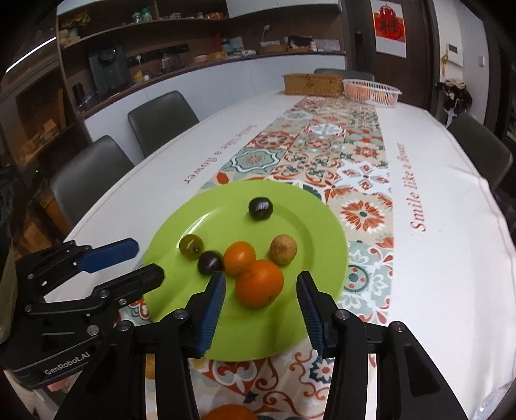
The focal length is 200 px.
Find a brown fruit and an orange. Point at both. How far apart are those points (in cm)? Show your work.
Brown fruit: pixel (282, 251), depth ≈ 18.0 cm
Orange: pixel (258, 285), depth ≈ 14.6 cm
Offset in the image plane ≈ 3.0 cm
Depth offset = 18.0 - 14.6 = 3.4 cm
Distance = √(offset in the image plane² + depth offset²) = √(3.0² + 3.4²) = 4.5 cm
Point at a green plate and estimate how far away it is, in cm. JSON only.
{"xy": [246, 334], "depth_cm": 14.1}
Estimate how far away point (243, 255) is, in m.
0.18
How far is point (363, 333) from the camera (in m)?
0.06
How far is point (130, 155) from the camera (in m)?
0.82
